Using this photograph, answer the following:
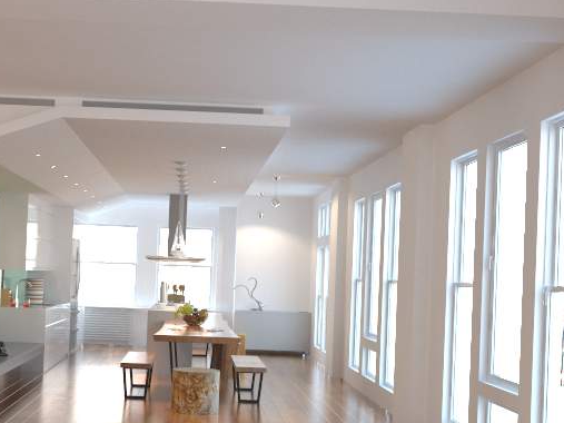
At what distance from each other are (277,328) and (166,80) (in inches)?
398

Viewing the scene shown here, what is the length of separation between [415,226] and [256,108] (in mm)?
1812

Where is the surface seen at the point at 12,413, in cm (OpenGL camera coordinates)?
(-244, -183, -874)

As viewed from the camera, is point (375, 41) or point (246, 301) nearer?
point (375, 41)

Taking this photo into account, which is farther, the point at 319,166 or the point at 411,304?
the point at 319,166

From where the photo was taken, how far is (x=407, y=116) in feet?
27.3

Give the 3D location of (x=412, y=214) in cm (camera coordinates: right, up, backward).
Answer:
(115, -3, -888)

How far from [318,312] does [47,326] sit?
5.27 m

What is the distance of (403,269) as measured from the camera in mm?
9128

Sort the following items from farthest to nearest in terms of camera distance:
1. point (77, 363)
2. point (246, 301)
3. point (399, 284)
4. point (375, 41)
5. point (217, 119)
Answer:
point (246, 301) > point (77, 363) > point (399, 284) > point (217, 119) > point (375, 41)

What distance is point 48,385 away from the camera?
10.9 meters

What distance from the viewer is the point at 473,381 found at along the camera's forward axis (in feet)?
23.5

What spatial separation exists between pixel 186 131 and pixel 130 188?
6.13 meters

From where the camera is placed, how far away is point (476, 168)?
7.80 metres

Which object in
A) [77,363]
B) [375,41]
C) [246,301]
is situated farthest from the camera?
[246,301]

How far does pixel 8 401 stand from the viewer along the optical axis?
9519 millimetres

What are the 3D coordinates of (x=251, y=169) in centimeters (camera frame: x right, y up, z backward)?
(-34, 47, -1117)

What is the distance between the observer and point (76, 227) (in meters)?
15.3

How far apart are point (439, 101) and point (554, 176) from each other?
5.72ft

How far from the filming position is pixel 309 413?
9653 millimetres

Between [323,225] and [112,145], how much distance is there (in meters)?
7.42

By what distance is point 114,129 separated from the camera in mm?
8328

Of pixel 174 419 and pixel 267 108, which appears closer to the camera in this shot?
pixel 267 108
